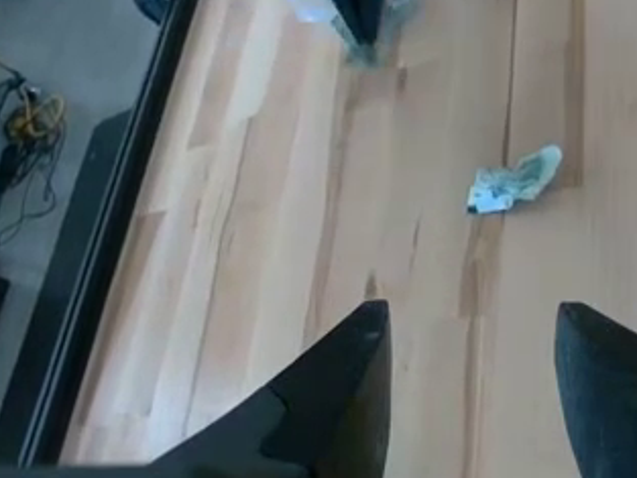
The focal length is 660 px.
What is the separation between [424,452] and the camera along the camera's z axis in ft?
1.059

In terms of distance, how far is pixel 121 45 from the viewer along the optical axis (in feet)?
9.562

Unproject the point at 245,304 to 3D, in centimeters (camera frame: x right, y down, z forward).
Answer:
(-4.7, 4.3, 45.3)

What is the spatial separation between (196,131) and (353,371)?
1.707 feet

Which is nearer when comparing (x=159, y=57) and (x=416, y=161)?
(x=416, y=161)

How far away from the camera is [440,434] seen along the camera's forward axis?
1.051ft

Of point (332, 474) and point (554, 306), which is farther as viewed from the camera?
point (554, 306)

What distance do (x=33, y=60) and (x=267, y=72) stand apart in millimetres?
3338

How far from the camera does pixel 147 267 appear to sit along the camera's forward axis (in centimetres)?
55.0

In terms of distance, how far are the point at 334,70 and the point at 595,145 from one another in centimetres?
22.4

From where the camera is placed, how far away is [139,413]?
486mm

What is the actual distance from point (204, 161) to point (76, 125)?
2.533 m

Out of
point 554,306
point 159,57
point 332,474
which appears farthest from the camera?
point 159,57

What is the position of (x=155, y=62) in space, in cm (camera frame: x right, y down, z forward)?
(-15.2, -16.9, 65.0)

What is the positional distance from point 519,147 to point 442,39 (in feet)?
0.367

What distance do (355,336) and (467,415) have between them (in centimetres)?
24.4

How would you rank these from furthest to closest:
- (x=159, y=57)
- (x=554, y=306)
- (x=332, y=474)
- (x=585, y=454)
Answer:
(x=159, y=57) → (x=554, y=306) → (x=585, y=454) → (x=332, y=474)

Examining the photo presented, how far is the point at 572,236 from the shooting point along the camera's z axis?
30.9 cm

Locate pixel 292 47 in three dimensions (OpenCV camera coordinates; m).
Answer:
(-0.020, -0.154, 0.533)

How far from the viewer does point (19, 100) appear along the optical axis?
3.243 meters

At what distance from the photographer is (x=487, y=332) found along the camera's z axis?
0.322 meters

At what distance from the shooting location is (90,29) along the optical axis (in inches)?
125.67

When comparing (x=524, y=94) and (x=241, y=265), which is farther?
(x=241, y=265)
